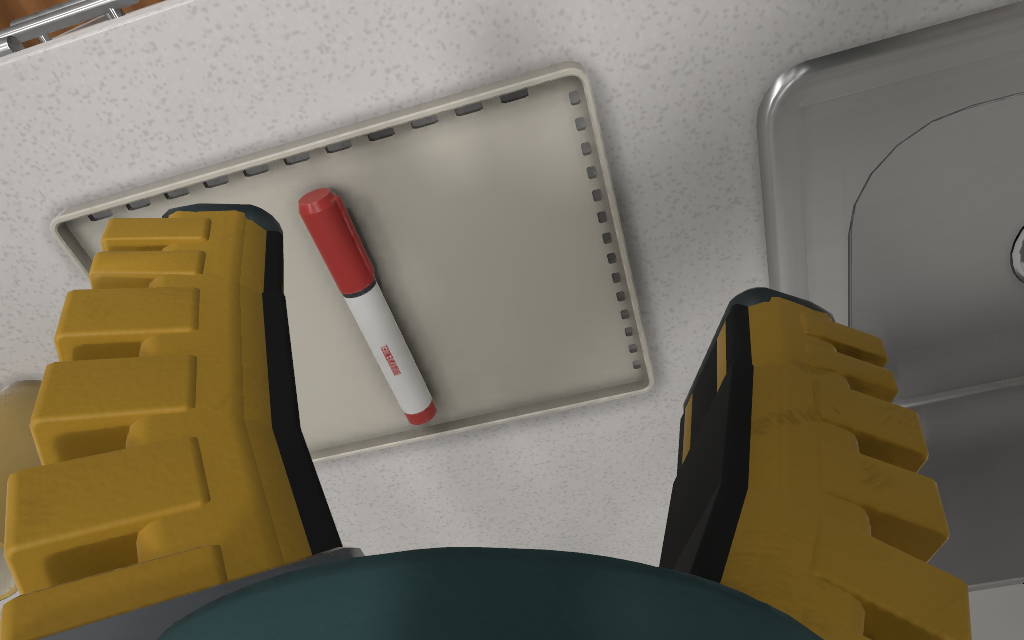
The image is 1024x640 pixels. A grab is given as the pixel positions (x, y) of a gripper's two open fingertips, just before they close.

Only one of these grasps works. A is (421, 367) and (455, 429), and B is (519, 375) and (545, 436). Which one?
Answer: B

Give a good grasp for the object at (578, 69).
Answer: [[363, 83], [387, 160]]

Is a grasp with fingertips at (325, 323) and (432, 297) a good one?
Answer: Yes

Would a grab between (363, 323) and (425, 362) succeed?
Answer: No

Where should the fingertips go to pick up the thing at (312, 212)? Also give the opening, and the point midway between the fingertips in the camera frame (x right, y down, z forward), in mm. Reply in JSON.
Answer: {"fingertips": [[342, 318], [413, 300]], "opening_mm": 38, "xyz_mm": [-67, -5, 342]}

